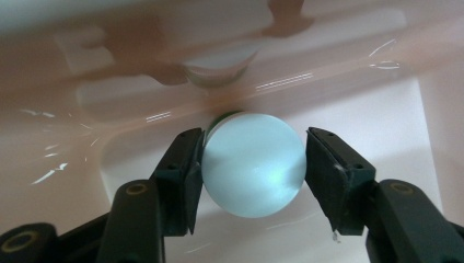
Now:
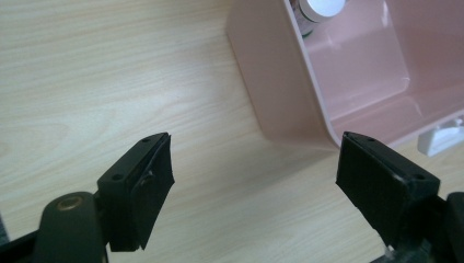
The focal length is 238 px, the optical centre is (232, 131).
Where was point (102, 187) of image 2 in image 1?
on the gripper
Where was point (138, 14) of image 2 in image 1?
out of view
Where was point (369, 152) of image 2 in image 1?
on the gripper
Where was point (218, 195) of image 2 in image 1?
out of view
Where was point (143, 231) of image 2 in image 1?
on the gripper
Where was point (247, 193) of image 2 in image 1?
out of view
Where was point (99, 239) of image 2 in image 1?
on the gripper
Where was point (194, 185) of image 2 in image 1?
out of view
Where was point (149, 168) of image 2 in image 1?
on the gripper
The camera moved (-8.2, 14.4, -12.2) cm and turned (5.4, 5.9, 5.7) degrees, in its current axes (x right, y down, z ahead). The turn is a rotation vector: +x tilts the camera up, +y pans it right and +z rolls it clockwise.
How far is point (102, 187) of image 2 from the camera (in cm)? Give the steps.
Same point in image 1: it moves with the camera, so can't triangulate
Estimated depth ~ 6.5 cm
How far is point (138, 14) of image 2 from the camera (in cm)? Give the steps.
Same point in image 1: out of view, so can't triangulate
Estimated depth ~ 22.7 cm
